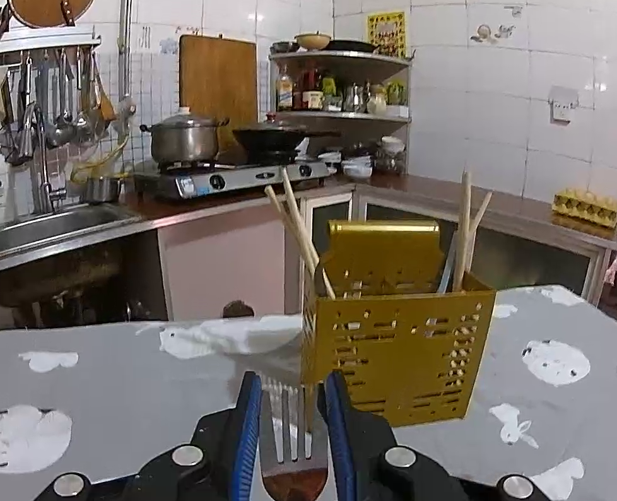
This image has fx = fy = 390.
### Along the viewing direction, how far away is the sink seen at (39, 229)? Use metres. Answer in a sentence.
Seen from the camera, the sink seen at (39, 229) lies at a depth of 0.951 metres.

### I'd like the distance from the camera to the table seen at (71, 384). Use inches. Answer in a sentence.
From the viewpoint of this photo, the table seen at (71, 384) is 13.1 inches away.

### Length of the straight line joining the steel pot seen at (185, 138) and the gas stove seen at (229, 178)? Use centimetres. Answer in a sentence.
The estimated distance from the gas stove seen at (229, 178) to the steel pot seen at (185, 138) is 21.1 centimetres.

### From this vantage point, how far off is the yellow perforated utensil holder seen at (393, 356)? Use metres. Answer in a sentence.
The z-distance from the camera to the yellow perforated utensil holder seen at (393, 356) is 0.294 metres.

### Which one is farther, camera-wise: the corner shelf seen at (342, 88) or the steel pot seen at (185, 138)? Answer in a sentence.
Depth comparison of the corner shelf seen at (342, 88) and the steel pot seen at (185, 138): the farther is the corner shelf.

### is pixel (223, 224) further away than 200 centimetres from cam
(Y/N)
N

